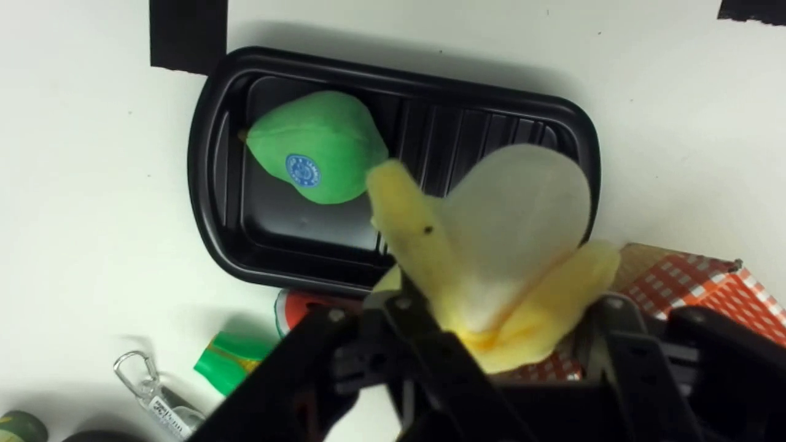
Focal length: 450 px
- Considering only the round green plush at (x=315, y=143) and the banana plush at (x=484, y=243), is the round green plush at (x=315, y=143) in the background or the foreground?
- the background
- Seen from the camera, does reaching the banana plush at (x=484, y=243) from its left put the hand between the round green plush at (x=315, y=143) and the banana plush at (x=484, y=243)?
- yes
